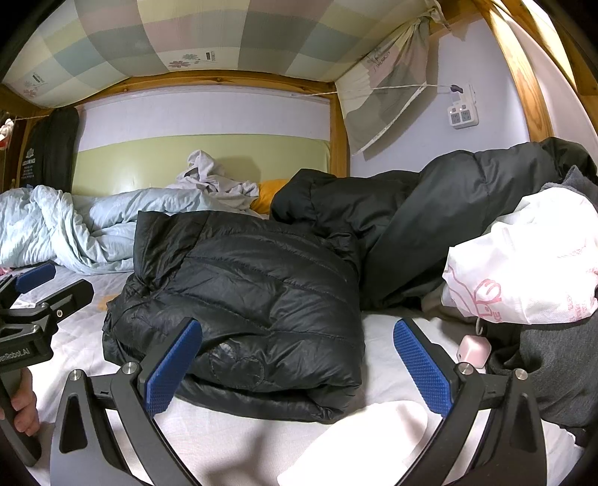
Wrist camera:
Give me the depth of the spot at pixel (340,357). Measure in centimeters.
About 14.8 cm
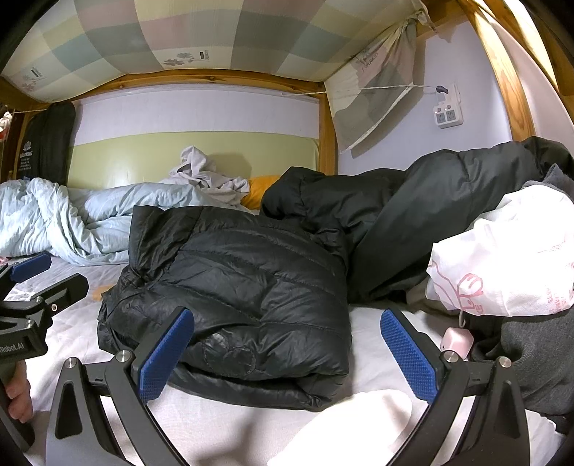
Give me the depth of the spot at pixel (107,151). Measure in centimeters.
About 82.3 cm
